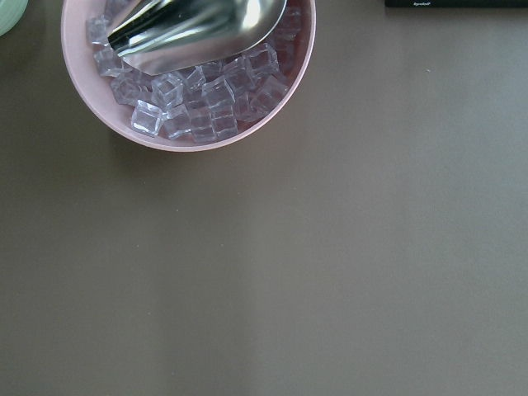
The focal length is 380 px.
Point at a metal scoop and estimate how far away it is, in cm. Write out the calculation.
Pixel: (199, 25)
Edge pixels: (108, 37), (265, 37)
Size in pixels = 265 − 108 = 157 px
Actual size ≈ 13.5 cm
Distance = focal length × actual size / size in pixels = 380 × 13.5 / 157 = 32.7 cm
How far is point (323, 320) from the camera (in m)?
0.390
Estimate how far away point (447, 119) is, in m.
0.390
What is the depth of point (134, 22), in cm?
31.8
